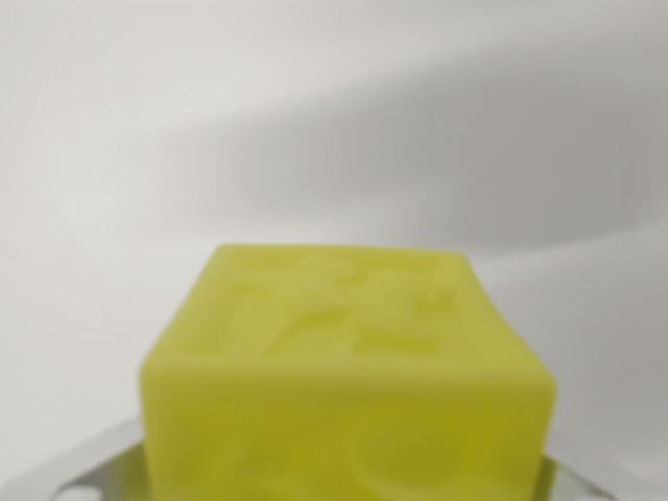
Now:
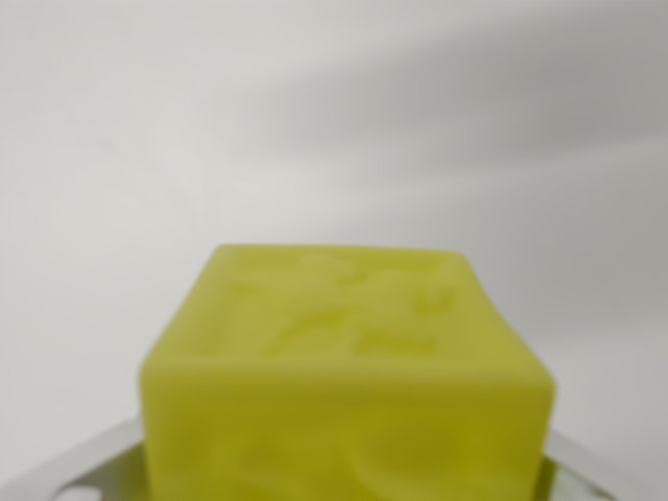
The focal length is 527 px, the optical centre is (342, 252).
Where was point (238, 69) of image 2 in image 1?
[166, 55]
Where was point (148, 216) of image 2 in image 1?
[34, 287]
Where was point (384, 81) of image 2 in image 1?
[405, 75]
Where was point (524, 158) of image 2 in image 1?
[628, 197]
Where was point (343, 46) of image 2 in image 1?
[339, 17]
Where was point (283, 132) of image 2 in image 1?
[242, 156]
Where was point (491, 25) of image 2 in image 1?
out of view
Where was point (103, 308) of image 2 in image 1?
out of view
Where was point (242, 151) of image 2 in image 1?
[178, 188]
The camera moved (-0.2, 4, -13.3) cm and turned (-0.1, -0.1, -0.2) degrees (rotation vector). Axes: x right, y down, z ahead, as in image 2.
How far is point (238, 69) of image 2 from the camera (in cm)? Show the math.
Match in image 1: (166, 55)
Lens distortion: small
Corrected for the turn = (166, 55) rotated by (0.1, 0.1, 0.2) degrees = (168, 53)
Disparity in x = 168 - 238 = -70 px
Pixels from centre = 168 - 342 = -174 px
Depth = (focal length · move right - pixels from centre · move ahead) / disparity = (527 · (-0.2) - (-174) · (-13.3)) / (-70) = (-105.4 - 2314.2) / (-70) = -2419.6 / (-70) = 34.6 cm
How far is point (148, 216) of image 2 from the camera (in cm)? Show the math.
Match in image 1: (34, 287)
Lens distortion: small
Corrected for the turn = (34, 287) rotated by (0.1, 0.1, 0.2) degrees = (35, 285)
Disparity in x = 35 - 148 = -113 px
Pixels from centre = 35 - 342 = -307 px
Depth = (focal length · move right - pixels from centre · move ahead) / disparity = (527 · (-0.2) - (-307) · (-13.3)) / (-113) = (-105.4 - 4083.1) / (-113) = -4188.5 / (-113) = 37.1 cm
